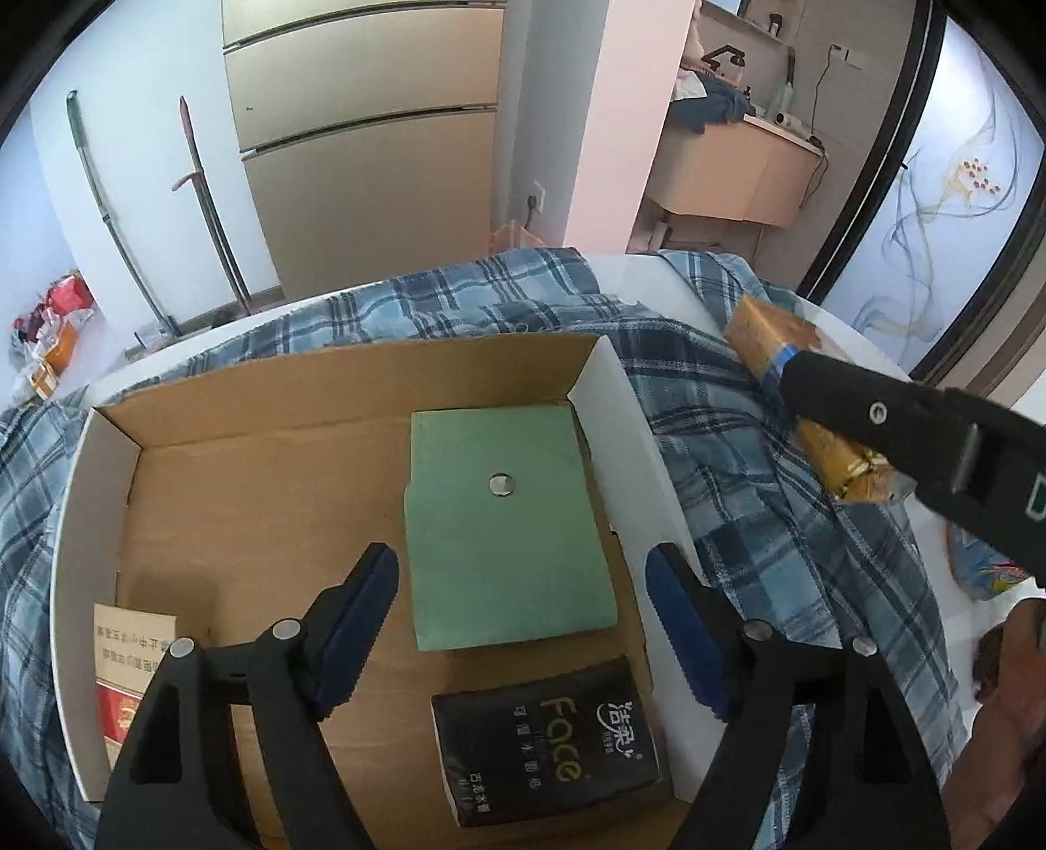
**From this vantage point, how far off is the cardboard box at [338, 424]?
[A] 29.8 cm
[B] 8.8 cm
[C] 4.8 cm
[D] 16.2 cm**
D

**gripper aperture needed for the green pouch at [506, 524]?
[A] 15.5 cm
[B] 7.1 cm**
B

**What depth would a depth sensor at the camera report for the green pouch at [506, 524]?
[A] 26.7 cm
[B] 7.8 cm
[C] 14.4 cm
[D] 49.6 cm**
C

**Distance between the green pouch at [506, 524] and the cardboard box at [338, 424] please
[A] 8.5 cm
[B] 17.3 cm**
A

